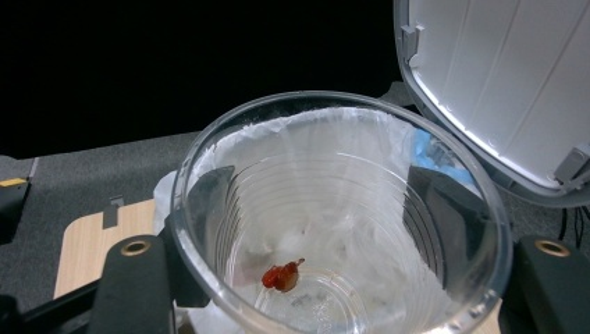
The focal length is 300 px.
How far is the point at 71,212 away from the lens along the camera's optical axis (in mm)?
1193

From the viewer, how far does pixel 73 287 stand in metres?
0.40

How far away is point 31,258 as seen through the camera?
1.06 meters

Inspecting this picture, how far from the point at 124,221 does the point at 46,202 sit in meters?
1.05

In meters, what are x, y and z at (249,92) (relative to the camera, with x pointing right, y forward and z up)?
(-0.179, 1.207, 0.296)

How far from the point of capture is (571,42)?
14.7 centimetres

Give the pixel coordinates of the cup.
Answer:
(334, 223)

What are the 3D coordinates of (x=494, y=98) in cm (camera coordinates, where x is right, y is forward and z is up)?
(13.3, 20.0, 4.6)

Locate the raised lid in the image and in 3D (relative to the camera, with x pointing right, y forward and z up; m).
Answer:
[507,84], at (0.133, 0.188, 0.052)

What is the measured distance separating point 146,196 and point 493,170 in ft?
4.26

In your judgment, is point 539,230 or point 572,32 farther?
point 539,230

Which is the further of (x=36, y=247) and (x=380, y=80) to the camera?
(x=380, y=80)

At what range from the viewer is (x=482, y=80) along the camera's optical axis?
204mm

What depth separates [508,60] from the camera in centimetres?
18.1

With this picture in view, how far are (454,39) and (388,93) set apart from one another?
1.48 m

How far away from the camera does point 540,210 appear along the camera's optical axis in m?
1.28

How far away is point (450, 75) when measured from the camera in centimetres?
23.2

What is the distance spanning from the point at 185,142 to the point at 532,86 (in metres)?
1.46

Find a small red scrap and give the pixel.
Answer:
(281,274)

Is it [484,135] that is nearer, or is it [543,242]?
[543,242]
